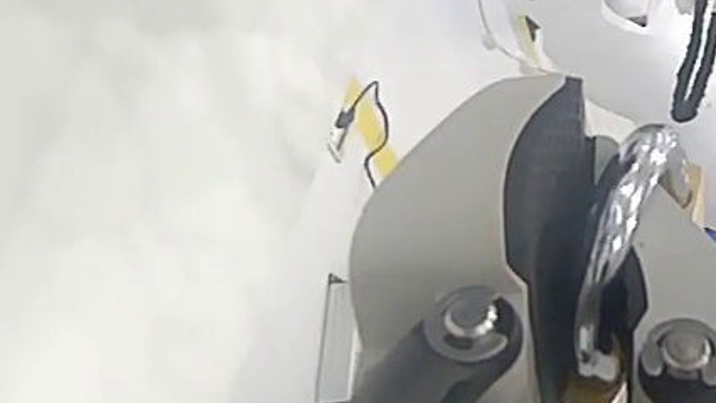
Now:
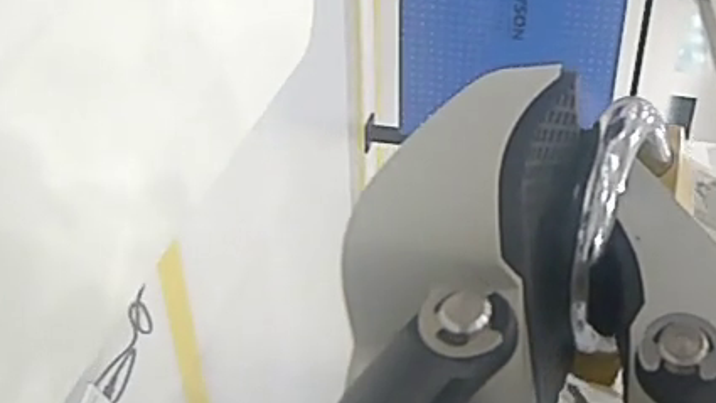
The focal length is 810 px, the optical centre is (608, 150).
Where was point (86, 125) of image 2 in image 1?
out of view
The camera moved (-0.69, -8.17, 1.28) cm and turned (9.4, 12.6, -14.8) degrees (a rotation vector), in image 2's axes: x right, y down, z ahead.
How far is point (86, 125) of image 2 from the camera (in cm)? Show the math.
Same point in image 1: out of view, so can't triangulate
Estimated depth ≈ 33.9 cm
